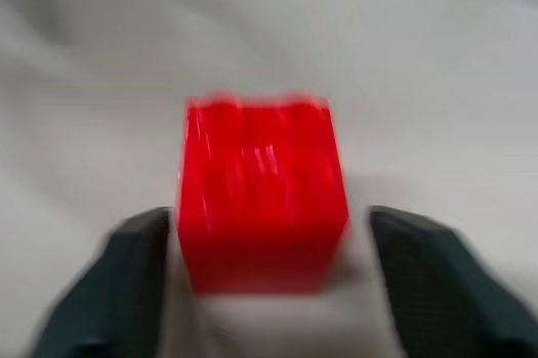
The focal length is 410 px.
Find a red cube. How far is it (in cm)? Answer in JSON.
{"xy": [263, 214], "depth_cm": 8.4}
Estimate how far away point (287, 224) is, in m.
0.084
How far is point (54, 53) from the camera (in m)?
0.161
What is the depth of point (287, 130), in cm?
9.7
